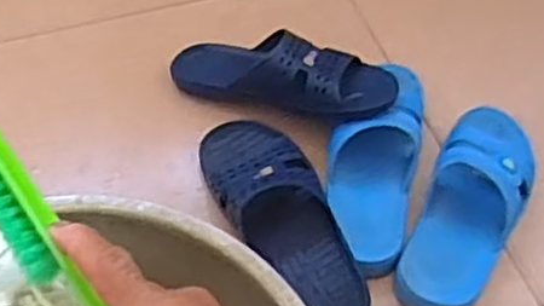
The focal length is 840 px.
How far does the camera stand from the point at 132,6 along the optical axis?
101.9cm

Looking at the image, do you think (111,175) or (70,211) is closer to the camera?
(70,211)

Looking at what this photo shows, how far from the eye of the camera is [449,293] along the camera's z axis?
2.629ft

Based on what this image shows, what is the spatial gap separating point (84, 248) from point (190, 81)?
0.578m

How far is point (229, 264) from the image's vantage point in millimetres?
697

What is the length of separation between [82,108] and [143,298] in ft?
2.065

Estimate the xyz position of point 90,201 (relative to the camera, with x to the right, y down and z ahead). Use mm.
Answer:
(-155, 41, 711)

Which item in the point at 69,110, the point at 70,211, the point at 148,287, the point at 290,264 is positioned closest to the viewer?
the point at 148,287

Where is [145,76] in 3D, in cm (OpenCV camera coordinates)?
(-14.5, -8.7, 95.4)

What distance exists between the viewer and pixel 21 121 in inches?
35.87

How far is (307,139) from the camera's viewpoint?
0.897 meters

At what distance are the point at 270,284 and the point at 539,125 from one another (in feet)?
1.434

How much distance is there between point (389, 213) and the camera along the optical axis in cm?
85.3

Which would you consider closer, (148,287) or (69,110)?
(148,287)

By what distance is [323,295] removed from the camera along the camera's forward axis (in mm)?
788

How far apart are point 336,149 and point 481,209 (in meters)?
0.154

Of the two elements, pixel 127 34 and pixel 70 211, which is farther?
pixel 127 34

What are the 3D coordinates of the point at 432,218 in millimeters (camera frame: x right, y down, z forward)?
(156, 63, 849)

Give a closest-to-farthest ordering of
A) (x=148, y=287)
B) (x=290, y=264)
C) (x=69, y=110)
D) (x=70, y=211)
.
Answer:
(x=148, y=287) < (x=70, y=211) < (x=290, y=264) < (x=69, y=110)

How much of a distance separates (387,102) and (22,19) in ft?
1.465

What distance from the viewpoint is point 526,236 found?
892 mm

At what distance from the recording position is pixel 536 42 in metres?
1.086

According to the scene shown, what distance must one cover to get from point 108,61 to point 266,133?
0.220m
